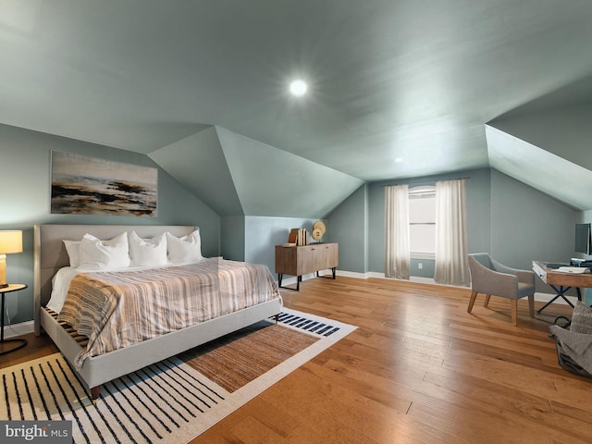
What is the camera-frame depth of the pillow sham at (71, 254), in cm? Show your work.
Opposite edges: (73, 240), (72, 267)
True span parallel to the image plane ≈ 31.4 cm
Apparent span = √((73 - 72)² + (267 - 240)²) = 27 px
Focal length ≈ 260 px
Depth = focal length × true span / apparent span = 260 × 31.4 / 27 = 302.4 cm
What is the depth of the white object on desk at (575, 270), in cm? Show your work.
Opposite edges: (556, 269), (590, 271)
True span parallel to the image plane ≈ 36.1 cm
Apparent span = √((590 - 556)² + (271 - 269)²) = 34 px
Depth = focal length × true span / apparent span = 260 × 36.1 / 34 = 276.1 cm
